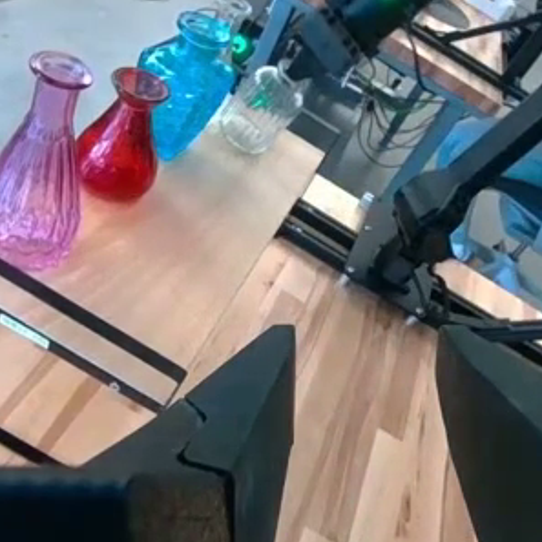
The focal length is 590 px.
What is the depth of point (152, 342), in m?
0.416
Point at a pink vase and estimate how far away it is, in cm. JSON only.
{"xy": [28, 214], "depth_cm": 38.9}
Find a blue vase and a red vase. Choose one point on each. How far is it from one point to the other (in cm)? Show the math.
Blue vase: pixel (185, 61), depth ≈ 50.4 cm
Red vase: pixel (117, 145), depth ≈ 46.8 cm
Offset in the image plane ≈ 9.0 cm
Depth offset = 50.4 − 46.8 = 3.6 cm
Total distance = √(offset in the image plane² + depth offset²) = √(9.0² + 3.6²) = 9.7 cm
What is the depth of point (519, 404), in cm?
7.4
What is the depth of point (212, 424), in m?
0.068
